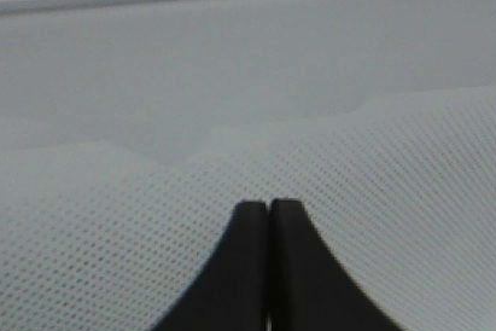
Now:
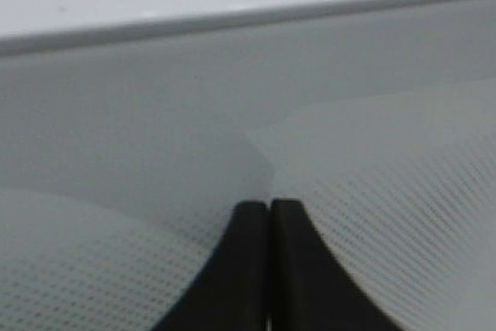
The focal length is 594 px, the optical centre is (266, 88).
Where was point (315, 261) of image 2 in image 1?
on the gripper
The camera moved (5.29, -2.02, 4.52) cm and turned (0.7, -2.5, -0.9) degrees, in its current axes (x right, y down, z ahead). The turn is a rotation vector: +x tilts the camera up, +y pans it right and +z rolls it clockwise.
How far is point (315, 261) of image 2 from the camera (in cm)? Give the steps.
Same point in image 1: it moves with the camera, so can't triangulate
Depth by eye ~ 9.2 cm
